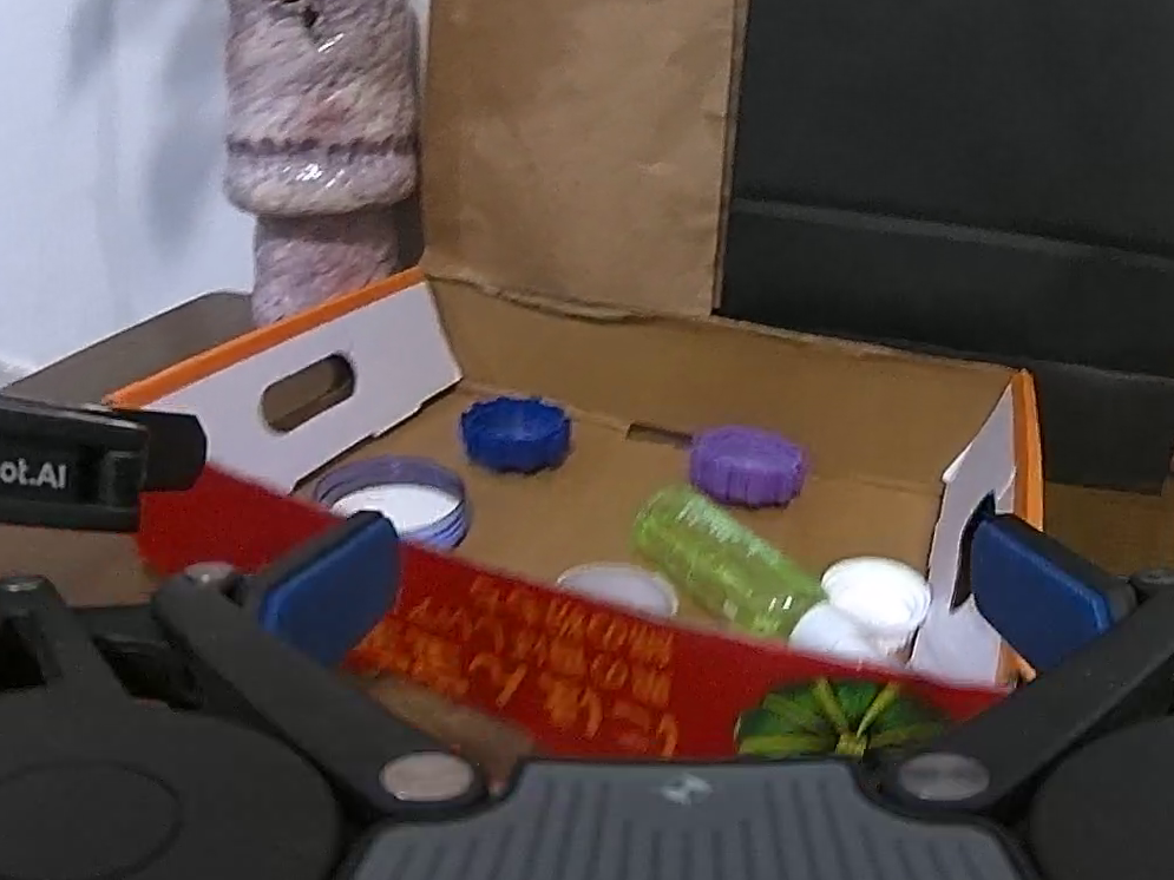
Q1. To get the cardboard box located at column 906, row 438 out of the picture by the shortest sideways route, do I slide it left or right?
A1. right

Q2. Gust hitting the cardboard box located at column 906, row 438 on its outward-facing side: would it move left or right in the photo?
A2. left

